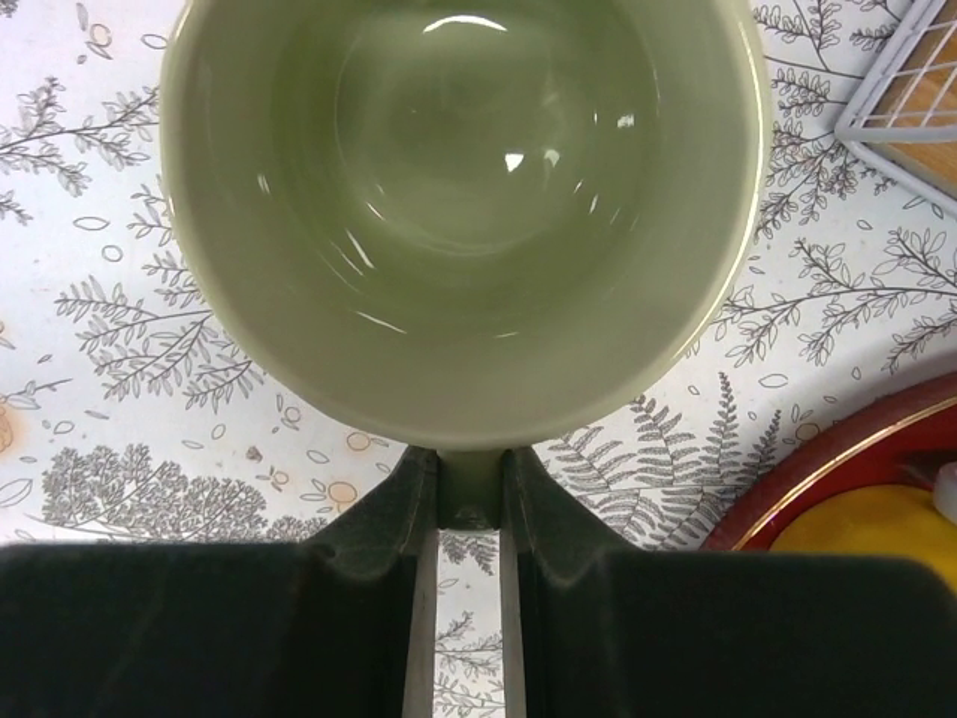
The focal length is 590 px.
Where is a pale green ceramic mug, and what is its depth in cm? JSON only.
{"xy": [467, 217], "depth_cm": 16.1}
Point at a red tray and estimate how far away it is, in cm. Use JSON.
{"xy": [924, 404], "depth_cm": 19.4}
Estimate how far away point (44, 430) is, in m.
0.223
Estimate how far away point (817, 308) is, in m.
0.206
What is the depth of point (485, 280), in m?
0.151
